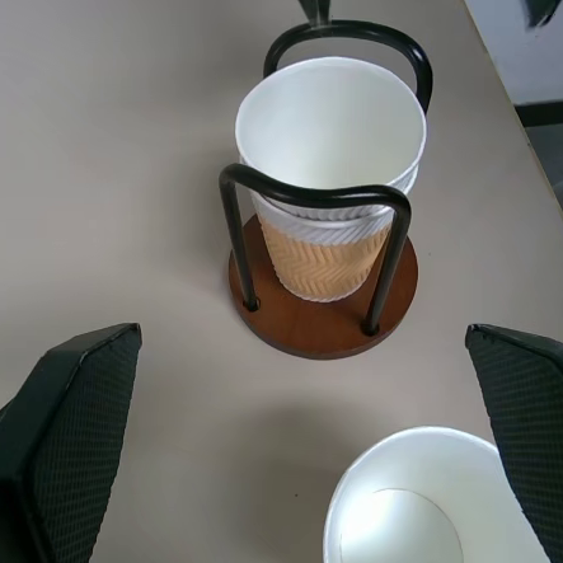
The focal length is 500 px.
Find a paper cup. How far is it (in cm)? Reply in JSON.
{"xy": [331, 122], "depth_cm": 23.2}
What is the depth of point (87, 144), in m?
0.34
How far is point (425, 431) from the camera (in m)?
0.16
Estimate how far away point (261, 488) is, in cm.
24.5
